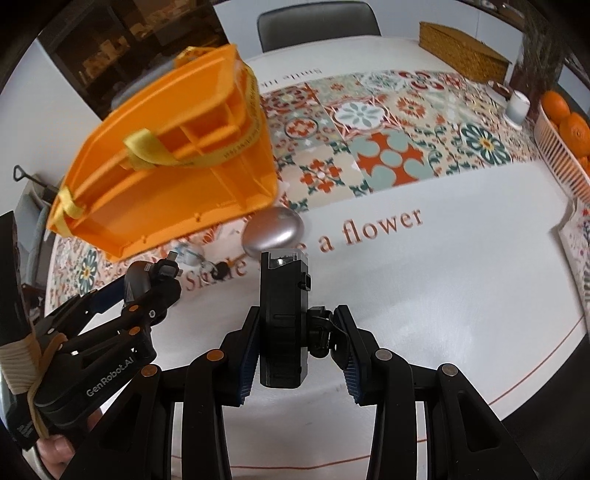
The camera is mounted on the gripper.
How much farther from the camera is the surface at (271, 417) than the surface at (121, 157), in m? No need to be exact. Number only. 0.05
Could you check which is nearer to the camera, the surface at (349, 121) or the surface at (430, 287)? surface at (430, 287)
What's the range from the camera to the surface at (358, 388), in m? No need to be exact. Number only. 0.06
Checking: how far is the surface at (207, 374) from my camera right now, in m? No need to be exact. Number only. 0.06
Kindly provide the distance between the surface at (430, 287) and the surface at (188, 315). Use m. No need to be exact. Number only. 0.26
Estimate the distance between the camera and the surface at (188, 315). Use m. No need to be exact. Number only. 0.23
